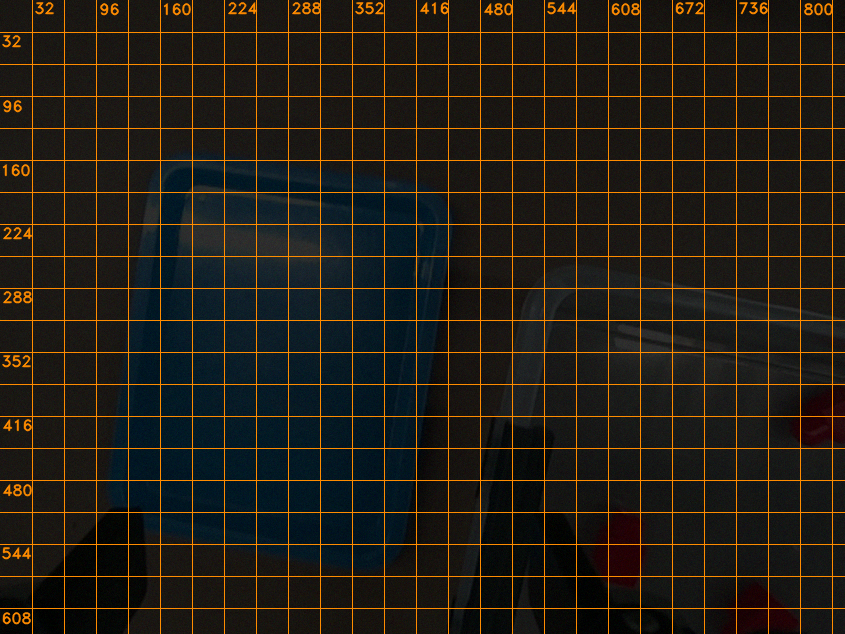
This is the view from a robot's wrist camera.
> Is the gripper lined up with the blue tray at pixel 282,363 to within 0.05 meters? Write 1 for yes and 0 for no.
0
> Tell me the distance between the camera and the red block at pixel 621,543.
0.53 meters
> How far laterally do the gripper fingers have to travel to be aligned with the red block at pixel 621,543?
right 0.21 meters
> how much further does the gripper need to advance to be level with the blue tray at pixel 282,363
0.42 meters
